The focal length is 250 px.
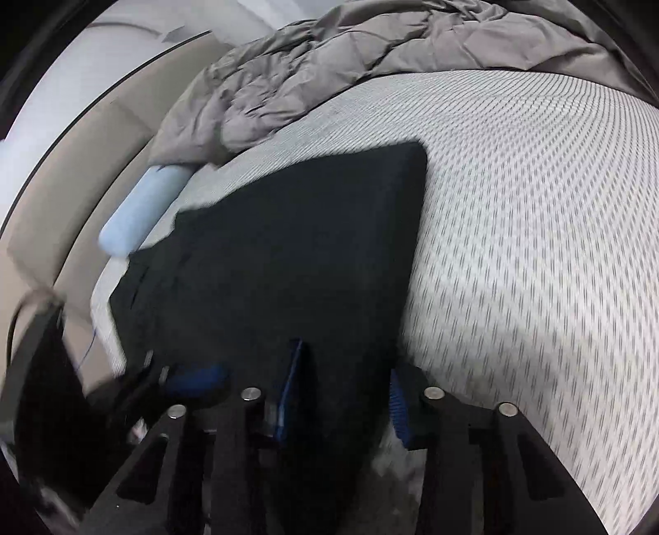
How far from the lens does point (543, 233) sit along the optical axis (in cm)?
11.8

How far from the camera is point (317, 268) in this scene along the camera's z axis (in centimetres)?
14.8

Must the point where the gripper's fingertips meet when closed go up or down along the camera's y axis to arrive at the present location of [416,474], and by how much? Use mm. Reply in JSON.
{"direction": "down", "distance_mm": 53}

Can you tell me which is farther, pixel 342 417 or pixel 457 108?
pixel 457 108

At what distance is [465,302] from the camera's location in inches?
4.92

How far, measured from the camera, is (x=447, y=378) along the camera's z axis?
0.11 metres

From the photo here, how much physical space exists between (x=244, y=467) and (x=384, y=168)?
0.619ft

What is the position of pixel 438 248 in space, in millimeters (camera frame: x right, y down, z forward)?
(63, -21, 151)

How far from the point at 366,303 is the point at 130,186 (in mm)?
1358

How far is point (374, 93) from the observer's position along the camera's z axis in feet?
1.20

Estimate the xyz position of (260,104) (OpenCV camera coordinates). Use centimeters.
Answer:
(-19.8, -45.0, 50.8)

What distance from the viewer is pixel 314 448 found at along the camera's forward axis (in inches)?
3.80

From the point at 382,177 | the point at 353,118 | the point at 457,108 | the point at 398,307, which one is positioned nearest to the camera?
the point at 398,307

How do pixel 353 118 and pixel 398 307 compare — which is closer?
pixel 398 307

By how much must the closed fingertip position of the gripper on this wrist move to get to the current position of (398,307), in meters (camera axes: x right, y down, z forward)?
(0.030, -0.023, 0.001)

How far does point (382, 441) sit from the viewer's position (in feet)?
0.34

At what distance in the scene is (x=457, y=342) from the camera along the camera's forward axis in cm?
11.7

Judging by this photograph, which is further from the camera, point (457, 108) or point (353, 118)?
point (353, 118)

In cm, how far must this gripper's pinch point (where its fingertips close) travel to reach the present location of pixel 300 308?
3.3

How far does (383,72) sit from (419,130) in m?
0.33

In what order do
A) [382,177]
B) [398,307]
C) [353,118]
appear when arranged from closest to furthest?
[398,307] → [382,177] → [353,118]

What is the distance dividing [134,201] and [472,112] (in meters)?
1.02

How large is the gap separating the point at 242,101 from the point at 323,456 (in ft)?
2.56

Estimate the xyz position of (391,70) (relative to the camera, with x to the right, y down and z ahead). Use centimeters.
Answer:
(11.0, -44.1, 38.5)

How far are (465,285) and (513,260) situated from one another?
0.04m

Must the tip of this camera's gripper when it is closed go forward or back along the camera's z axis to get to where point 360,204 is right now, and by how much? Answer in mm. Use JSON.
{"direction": "forward", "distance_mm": 31}

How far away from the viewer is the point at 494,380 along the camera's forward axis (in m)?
0.10
